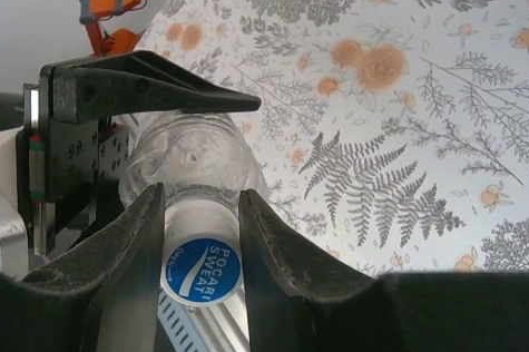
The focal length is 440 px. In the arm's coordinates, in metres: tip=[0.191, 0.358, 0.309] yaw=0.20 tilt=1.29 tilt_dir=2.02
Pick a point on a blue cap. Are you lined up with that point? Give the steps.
Blue cap: pixel (199, 272)
Where the gripper would land, going straight down: (201, 194)
Offset right in the picture ≈ 0.004 m
Offset up in the picture ≈ -0.026 m
Picture right, in the arm's axes = (cos(yaw), sin(yaw)) = (cos(0.20), sin(0.20)) = (0.980, 0.199)
Picture up, in the arm's axes = (-sin(yaw), cos(yaw)) = (-0.199, 0.980)
Move = offset right × picture right + offset up × picture up = 0.004 × (0.980, 0.199) + (-0.026) × (-0.199, 0.980) = (0.009, -0.025) m
Target = tip + move = (0.191, 0.358) + (0.009, -0.025) = (0.200, 0.333) m
Distance to move = √(0.009² + (-0.025)²) = 0.027 m
Lined up (within 0.02 m)? 0.027 ≥ 0.02, so no
